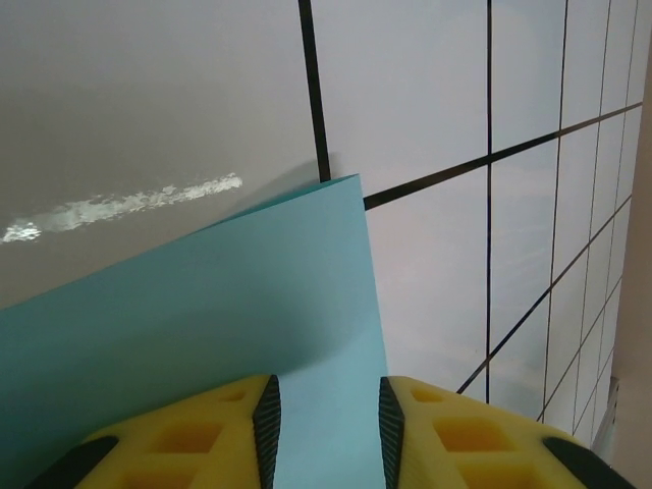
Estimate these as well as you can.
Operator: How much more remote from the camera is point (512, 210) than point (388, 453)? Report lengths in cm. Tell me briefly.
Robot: 11.5cm farther.
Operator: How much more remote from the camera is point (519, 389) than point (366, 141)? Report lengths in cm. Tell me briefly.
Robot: 13.5cm farther.
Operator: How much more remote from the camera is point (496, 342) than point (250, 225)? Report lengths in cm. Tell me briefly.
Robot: 11.9cm farther.
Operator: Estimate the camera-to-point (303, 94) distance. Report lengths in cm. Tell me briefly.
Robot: That's 9.4cm.
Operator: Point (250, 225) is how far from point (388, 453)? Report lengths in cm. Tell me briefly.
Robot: Approximately 5.7cm.
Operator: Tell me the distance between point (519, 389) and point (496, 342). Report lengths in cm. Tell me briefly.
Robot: Best guess: 6.4cm.
